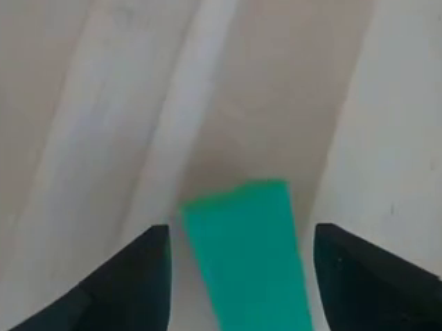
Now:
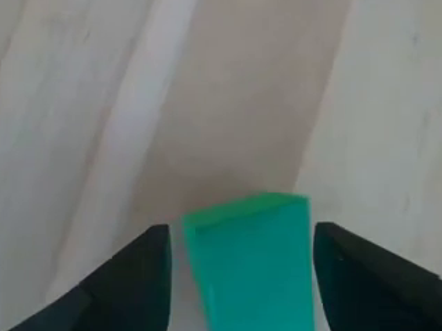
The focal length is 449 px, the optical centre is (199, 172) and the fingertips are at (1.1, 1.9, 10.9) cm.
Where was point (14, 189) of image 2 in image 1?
[82, 174]
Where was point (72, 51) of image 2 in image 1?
[132, 48]
